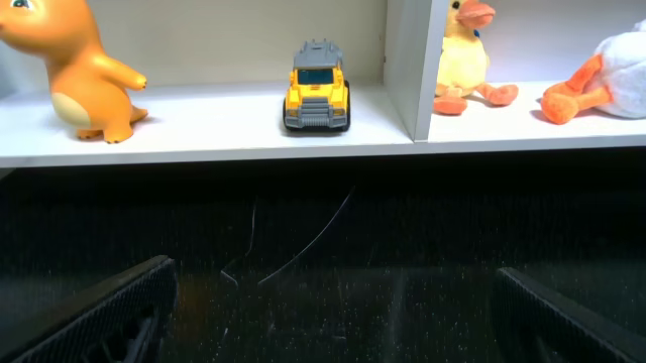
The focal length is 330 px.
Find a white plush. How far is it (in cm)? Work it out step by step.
Location: (622, 48)
Opposite edges: (616, 35), (616, 115)
Size in pixels = 115 − 35 = 80 px
Real size ≈ 7.2 cm
Distance from the camera = focal length × real size / size in pixels = 330 × 7.2 / 80 = 29.7 cm
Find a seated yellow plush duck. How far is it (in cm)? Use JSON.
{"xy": [465, 58], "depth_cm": 32.9}
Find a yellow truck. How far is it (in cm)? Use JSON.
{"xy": [317, 100], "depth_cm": 28.1}
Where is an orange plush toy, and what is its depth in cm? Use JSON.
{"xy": [47, 26], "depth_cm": 25.6}
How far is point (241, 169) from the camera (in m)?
0.45
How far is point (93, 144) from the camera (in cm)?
31.6
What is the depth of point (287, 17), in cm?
40.9
